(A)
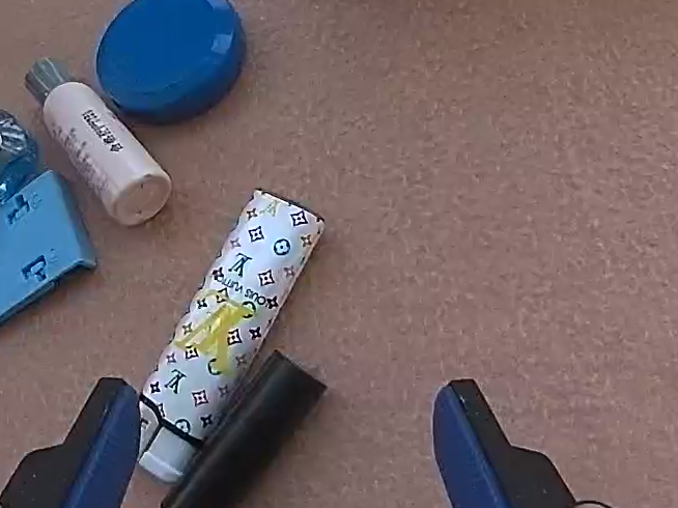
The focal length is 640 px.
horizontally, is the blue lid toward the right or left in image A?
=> Left.
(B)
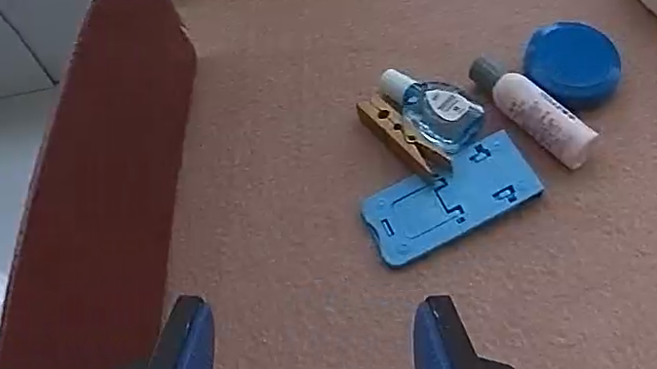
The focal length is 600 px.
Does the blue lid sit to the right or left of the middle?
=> Right.
